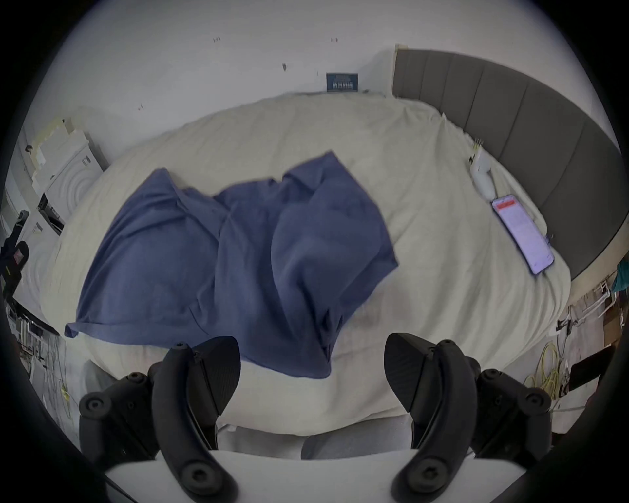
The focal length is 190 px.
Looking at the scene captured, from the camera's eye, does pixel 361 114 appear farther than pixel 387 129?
Yes

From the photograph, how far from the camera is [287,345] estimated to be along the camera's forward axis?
16.3cm

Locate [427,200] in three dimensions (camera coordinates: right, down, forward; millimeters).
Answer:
(169, -77, 241)

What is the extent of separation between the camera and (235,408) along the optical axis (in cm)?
12.9

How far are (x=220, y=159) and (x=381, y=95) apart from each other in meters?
0.758

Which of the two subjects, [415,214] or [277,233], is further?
[415,214]

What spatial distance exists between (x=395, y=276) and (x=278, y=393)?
166mm

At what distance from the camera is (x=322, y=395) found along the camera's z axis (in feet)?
0.441

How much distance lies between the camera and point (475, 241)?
195 mm

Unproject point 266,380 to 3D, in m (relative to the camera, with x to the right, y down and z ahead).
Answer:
(-0.045, 0.119, 0.144)

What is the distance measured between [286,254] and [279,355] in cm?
10.2

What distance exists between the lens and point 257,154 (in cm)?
33.9

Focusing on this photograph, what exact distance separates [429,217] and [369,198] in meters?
0.093

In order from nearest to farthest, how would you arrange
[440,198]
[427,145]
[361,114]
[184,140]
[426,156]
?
1. [440,198]
2. [426,156]
3. [427,145]
4. [361,114]
5. [184,140]

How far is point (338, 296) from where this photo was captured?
182 mm

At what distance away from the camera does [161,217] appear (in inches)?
10.11

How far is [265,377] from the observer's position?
14.5 centimetres

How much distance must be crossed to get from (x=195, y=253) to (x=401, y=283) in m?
0.254

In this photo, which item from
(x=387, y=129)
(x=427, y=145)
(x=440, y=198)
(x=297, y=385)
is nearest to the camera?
(x=297, y=385)

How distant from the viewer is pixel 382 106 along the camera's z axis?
483mm

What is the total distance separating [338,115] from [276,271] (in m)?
0.493

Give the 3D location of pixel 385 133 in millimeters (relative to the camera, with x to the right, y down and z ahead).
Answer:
(161, -273, 352)

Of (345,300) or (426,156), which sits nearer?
(345,300)
